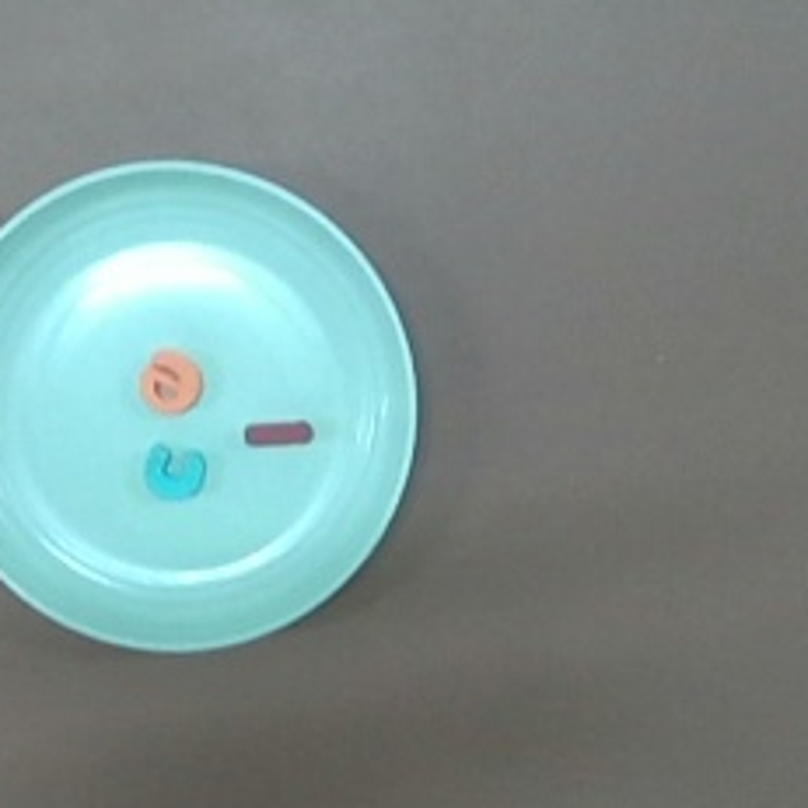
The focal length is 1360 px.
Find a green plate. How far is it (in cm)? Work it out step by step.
Position in the image: (166, 582)
Endpoints: (173, 162), (173, 648)
Apparent size = 648 − 162 = 486 px
Real size ≈ 19.8 cm
Distance = focal length × real size ÷ apparent size = 1360 × 19.8 ÷ 486 = 55.4 cm
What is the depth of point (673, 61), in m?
0.545
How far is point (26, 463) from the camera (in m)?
0.570
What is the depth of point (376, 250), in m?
0.560
